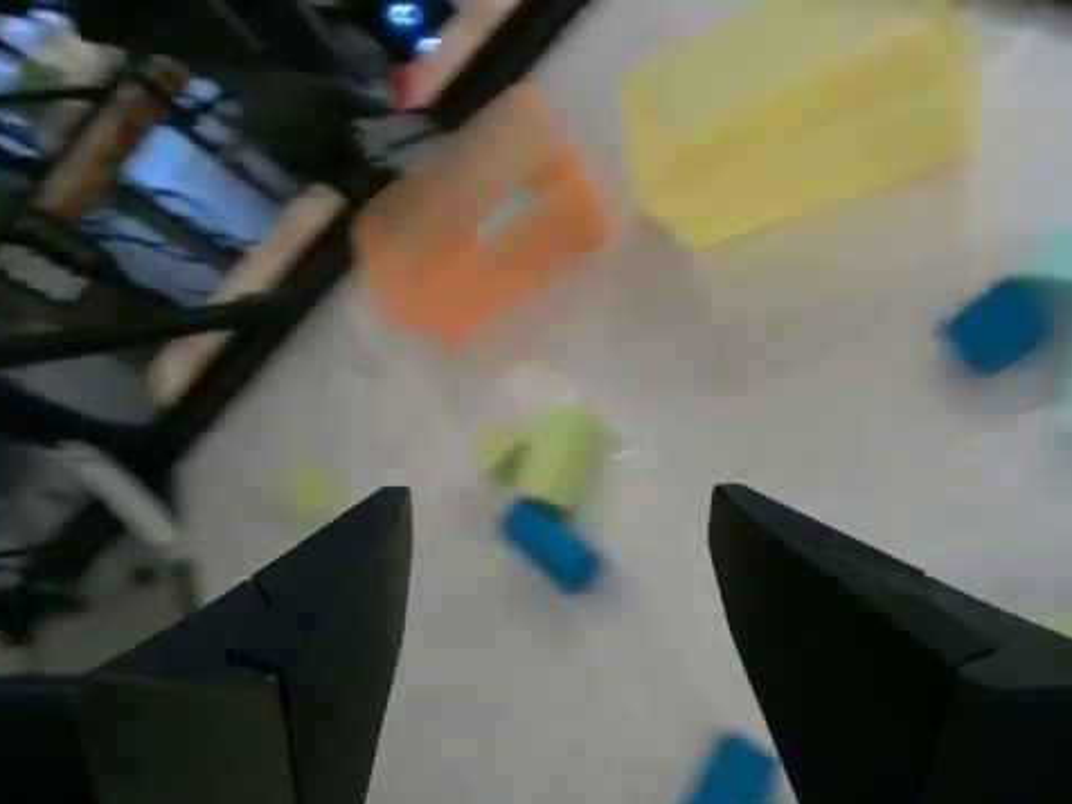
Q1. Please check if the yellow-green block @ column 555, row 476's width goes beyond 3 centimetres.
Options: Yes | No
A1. Yes

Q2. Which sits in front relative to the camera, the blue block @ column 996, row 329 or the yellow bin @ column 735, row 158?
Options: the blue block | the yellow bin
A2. the blue block

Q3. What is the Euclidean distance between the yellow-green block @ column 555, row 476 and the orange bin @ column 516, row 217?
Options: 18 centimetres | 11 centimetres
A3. 18 centimetres

